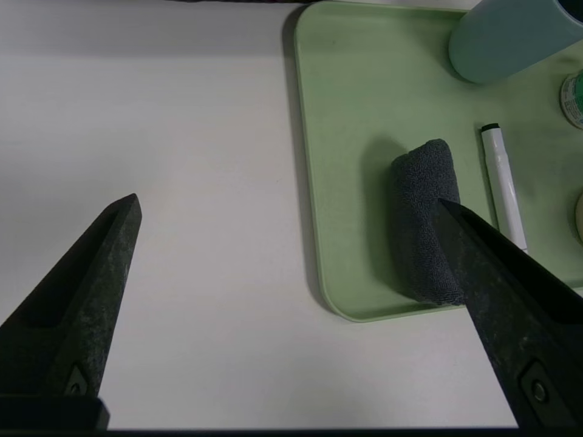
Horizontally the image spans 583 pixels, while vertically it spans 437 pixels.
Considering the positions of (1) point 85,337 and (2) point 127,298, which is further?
(2) point 127,298

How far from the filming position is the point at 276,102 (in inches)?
12.72

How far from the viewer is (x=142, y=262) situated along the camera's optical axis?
274 mm

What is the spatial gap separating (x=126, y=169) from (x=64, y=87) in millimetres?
75

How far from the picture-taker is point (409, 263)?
305 millimetres

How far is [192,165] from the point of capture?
0.294 m

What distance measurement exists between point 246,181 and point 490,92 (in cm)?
25.9

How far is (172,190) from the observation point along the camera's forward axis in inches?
11.31

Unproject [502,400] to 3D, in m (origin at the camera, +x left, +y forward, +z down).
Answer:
(-0.183, 0.356, 0.159)

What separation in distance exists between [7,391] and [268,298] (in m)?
0.248

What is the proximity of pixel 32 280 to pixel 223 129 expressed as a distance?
6.93 inches

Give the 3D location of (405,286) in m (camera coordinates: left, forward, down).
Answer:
(-0.095, 0.338, 0.057)

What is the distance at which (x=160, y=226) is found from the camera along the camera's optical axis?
0.924 ft

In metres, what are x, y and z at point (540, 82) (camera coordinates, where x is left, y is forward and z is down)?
(-0.248, 0.416, -0.137)

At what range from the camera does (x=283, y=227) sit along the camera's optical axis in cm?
31.2

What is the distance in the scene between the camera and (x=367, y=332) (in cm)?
32.4

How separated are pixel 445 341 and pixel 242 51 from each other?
0.977 ft

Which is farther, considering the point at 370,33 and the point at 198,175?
the point at 370,33

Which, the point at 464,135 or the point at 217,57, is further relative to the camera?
the point at 464,135

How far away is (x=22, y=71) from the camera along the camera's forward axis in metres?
0.263

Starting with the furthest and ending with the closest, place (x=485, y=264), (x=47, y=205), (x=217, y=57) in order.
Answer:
(x=217, y=57)
(x=47, y=205)
(x=485, y=264)

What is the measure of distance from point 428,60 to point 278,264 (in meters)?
0.238

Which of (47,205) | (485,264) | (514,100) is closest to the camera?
(485,264)
